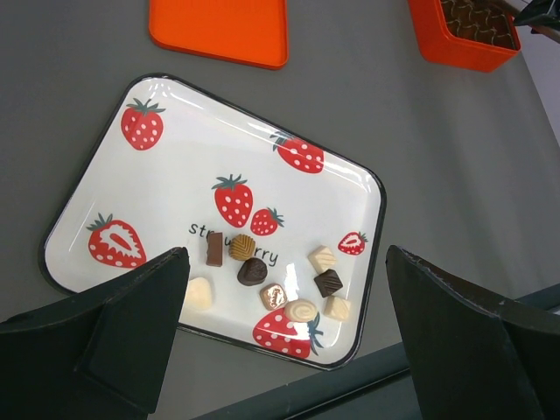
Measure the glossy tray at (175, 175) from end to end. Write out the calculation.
Physical size ≈ 35.1 cm
Endpoints: (84, 172), (372, 267)
Size in the image = √((372 - 84)² + (267 - 172)²) = 303 px
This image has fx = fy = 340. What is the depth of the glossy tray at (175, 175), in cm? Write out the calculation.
Distance from the camera = focal length × physical size / size in the image = 340 × 35.1 / 303 = 39.4 cm
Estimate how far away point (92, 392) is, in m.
0.077
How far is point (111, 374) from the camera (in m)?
0.085
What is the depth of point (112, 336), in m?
0.085
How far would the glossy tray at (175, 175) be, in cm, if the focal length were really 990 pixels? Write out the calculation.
Distance from the camera = focal length × physical size / size in the image = 990 × 35.1 / 303 = 114.7 cm
